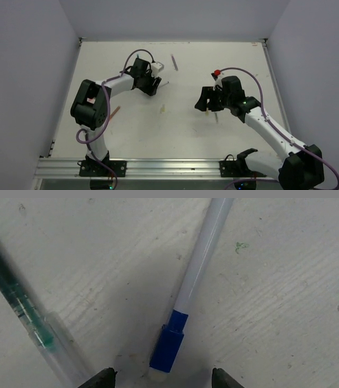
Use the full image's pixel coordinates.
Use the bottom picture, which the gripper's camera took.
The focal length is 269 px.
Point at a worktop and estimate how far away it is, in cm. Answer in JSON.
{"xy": [285, 298], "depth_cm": 15.2}
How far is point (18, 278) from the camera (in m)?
0.140
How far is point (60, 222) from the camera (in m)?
0.135
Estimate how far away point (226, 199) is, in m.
0.134
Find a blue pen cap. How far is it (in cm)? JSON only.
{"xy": [167, 347], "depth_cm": 14.3}
